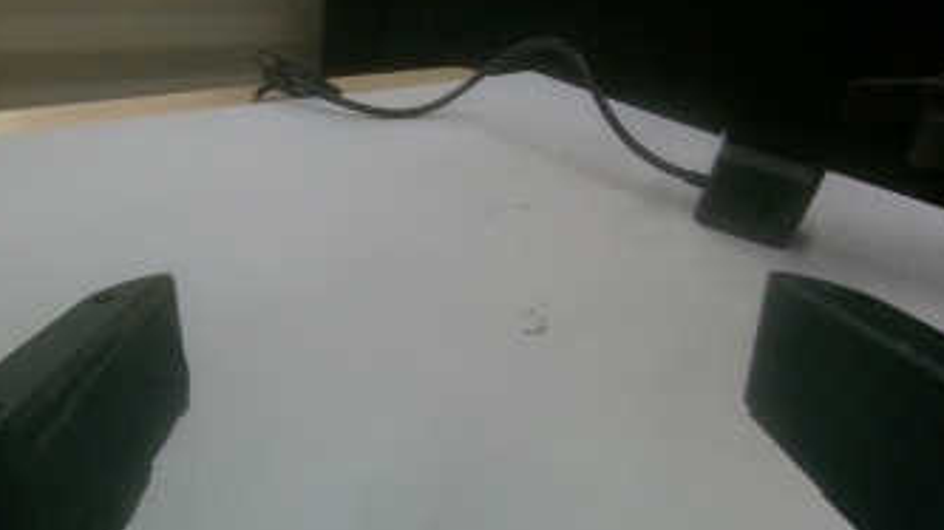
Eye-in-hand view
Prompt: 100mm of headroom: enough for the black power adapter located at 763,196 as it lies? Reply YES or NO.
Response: YES

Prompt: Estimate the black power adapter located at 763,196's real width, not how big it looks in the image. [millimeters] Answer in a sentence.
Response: In reality, the black power adapter located at 763,196 is 60mm wide.

